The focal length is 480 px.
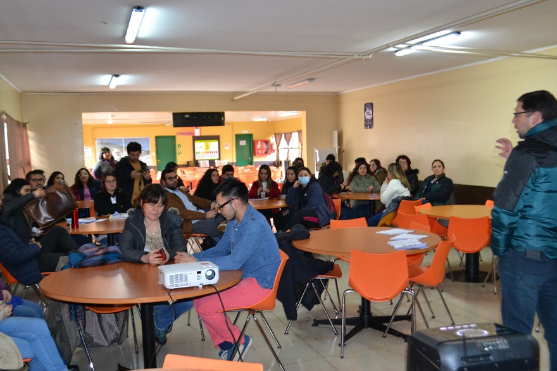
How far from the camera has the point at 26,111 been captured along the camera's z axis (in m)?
11.1

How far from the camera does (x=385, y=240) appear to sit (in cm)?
404

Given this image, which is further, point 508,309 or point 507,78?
point 507,78

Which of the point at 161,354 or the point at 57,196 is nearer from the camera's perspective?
the point at 161,354

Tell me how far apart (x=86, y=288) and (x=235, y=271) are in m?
0.87

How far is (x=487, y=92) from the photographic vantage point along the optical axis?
27.1 feet

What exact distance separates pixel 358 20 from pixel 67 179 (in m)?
8.62

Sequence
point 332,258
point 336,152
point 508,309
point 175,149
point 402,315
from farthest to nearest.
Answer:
point 175,149 > point 336,152 > point 332,258 > point 402,315 > point 508,309

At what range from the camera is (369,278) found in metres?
3.47

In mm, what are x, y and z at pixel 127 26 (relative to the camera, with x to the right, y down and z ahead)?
(-1744, -1841, 5583)

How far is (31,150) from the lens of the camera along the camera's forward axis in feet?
36.7

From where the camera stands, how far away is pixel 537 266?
242 centimetres

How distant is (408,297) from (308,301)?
124 centimetres

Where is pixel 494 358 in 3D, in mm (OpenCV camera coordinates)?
(643, 515, 1425)

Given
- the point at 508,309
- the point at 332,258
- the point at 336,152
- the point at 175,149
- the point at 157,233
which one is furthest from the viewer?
the point at 175,149

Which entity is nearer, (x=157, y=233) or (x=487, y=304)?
(x=157, y=233)

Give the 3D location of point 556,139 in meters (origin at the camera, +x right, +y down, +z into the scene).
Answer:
(1.38, -0.23, 2.35)

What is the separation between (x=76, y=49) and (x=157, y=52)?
0.96 m

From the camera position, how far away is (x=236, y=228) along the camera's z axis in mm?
3331

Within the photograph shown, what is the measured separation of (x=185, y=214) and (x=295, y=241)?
229 centimetres

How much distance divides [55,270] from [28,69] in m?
4.89

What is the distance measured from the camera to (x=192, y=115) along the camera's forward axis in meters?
12.0

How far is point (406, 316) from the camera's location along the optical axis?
4.32m
